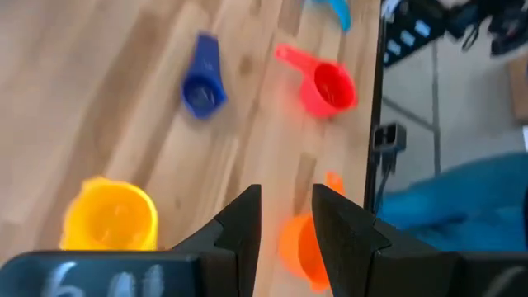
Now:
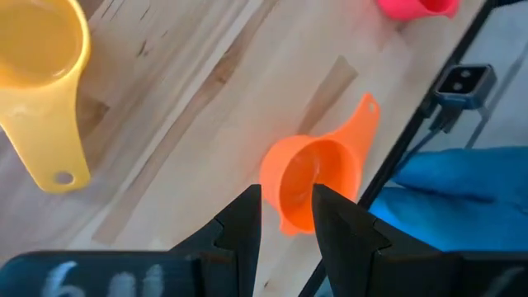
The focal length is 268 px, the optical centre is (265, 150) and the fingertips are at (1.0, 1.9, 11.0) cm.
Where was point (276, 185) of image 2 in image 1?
[297, 259]
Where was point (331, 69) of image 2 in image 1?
[298, 164]
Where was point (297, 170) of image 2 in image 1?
[306, 244]
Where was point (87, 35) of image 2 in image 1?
[155, 211]
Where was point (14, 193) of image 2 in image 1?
out of view
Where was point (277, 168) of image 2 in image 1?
[292, 245]
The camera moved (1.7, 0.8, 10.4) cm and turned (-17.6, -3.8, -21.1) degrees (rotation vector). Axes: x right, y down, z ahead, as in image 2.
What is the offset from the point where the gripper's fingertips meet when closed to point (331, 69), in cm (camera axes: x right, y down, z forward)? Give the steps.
Same point in image 1: (298, 164)
Lens distortion: small
Corrected for the turn = (298, 164) rotated by (17.6, 3.8, 21.1) degrees = (325, 97)
Parallax in y = 97 − 69 = 28 px
Pixels from centre = 97 − 150 = -53 px
Depth = (focal length × move down − pixels from centre × move ahead) / parallax = (268 × 0.8 − (-53) × 10.4) / 28 = (214.4 − (-551.2)) / 28 = 765.6 / 28 = 27.3 cm
Right of the camera = (x − centre x) × depth / focal length = (331 − 265) × 27.3 / 268 = 6.7 cm
Down from the camera = (y − centre y) × depth / focal length = (69 − 150) × 27.3 / 268 = -8.3 cm
Offset = (right, down, depth) − fingertips = (6.7, -8.3, 27.3) − (1.0, 1.9, 11.0) = (5.7, -10.2, 16.3) cm
Between the fingers? no
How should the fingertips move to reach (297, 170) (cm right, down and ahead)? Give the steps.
Same point in image 1: (306, 244)
Lens distortion: small
Corrected for the turn = (306, 244) rotated by (17.6, 3.8, 21.1) degrees = (301, 171)
Parallax in x = 301 − 297 = 4 px, too small to triangulate
Depth by eye ≈ 27.2 cm
Right of the camera = (x − centre x) × depth / focal length = (297 − 265) × 27.2 / 268 = 3.2 cm
Down from the camera = (y − centre y) × depth / focal length = (170 − 150) × 27.2 / 268 = 2.0 cm
Offset = (right, down, depth) − fingertips = (3.2, 2.0, 27.2) − (1.0, 1.9, 11.0) = (2.2, 0.1, 16.2) cm
Between the fingers? no
